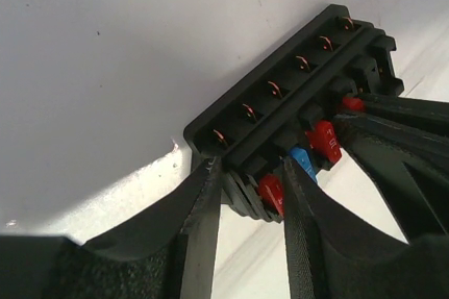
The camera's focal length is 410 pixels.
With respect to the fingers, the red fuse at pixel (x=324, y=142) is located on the right.
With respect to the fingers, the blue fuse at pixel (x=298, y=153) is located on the right.
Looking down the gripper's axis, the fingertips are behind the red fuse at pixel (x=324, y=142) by 0.6 centimetres.
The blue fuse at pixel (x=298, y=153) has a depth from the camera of 14.4 centimetres.
